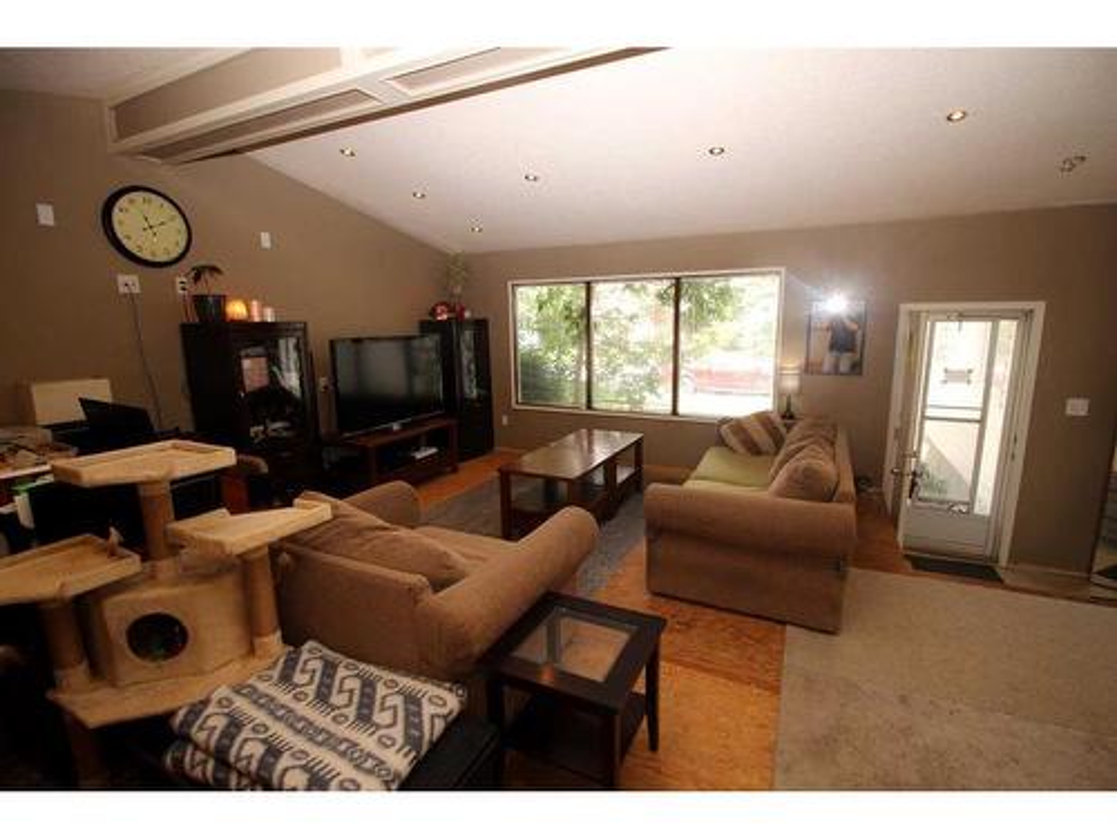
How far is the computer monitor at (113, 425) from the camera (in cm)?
242.7
